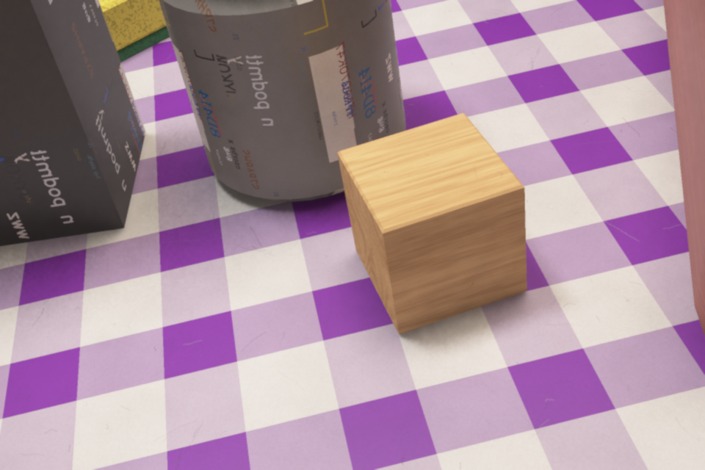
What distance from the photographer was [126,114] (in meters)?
0.368

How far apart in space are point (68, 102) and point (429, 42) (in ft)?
0.596

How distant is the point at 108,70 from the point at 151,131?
4.8 centimetres

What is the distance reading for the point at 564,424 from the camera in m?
0.248

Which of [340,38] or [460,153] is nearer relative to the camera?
[460,153]

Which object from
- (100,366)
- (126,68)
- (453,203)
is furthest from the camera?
(126,68)

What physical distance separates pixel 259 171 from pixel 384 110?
0.170 feet

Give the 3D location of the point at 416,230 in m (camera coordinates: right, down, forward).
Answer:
(0.019, -0.001, 0.256)

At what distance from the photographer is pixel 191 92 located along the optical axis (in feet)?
1.066

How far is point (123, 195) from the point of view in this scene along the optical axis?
348 millimetres

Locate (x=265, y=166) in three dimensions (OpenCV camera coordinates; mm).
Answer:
(-32, -25, 325)

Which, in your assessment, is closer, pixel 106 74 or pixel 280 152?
pixel 280 152

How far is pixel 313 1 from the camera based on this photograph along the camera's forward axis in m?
0.285

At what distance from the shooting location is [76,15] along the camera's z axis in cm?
32.2

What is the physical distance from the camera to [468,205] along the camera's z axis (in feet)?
0.843

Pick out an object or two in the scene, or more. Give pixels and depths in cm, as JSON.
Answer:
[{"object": "cube", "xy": [435, 221], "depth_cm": 25.7}]

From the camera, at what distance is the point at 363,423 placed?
0.846ft

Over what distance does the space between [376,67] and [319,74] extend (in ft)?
0.084
